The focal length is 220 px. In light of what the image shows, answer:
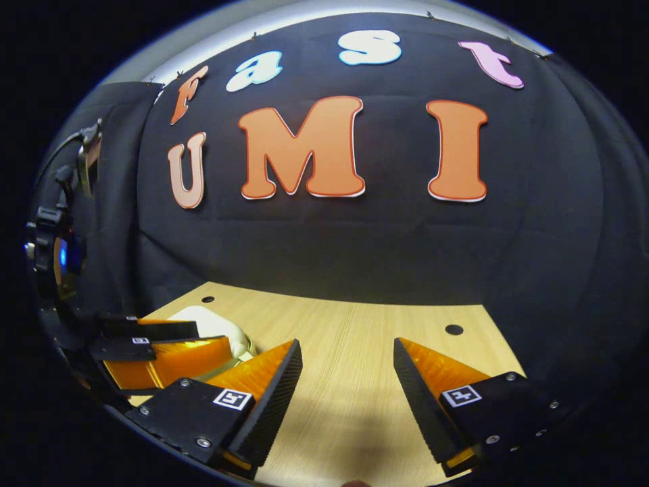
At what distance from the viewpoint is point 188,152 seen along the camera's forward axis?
23.20 inches

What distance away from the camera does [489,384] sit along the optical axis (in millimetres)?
53

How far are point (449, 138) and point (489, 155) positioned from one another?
0.372 ft

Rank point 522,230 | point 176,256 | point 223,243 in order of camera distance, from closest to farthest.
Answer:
point 522,230 < point 223,243 < point 176,256

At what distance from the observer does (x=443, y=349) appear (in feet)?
1.306

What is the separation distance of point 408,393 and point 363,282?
51.9 centimetres

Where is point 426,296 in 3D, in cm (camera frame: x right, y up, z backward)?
(29.6, -17.6, -56.8)

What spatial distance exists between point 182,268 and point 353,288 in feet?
2.397

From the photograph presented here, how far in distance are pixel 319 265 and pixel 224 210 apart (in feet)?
1.173

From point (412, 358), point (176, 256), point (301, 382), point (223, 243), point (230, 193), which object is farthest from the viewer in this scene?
point (176, 256)

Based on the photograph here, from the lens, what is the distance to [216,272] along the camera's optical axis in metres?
0.749

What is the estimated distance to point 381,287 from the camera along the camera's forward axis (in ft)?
1.944

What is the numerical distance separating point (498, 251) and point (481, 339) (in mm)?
270

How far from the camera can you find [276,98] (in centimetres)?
45.9

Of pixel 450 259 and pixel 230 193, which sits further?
pixel 230 193

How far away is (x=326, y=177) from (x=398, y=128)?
22.0cm

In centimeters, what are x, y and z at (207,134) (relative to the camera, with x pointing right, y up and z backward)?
(-38.8, 39.9, -54.7)

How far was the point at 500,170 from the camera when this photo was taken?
367 millimetres

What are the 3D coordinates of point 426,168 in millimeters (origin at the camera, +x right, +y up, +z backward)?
(230, 200, -434)

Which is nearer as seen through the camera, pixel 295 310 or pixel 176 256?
pixel 295 310

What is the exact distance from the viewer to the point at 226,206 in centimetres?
61.8

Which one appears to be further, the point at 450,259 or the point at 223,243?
the point at 223,243

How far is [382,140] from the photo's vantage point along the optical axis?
17.22 inches
